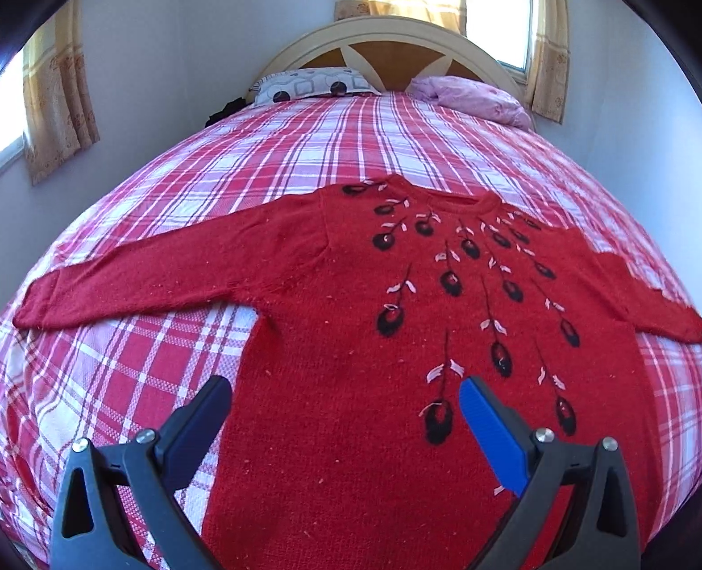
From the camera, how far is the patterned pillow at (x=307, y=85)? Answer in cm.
about 92.1 cm

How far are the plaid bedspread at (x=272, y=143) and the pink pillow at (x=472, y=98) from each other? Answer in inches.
about 37.2 in

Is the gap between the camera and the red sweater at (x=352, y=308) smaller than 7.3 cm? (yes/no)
no

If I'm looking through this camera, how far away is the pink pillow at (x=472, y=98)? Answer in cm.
about 87.5 cm

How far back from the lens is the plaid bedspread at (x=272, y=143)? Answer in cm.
about 45.4 cm

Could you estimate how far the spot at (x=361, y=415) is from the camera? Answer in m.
about 0.127 m

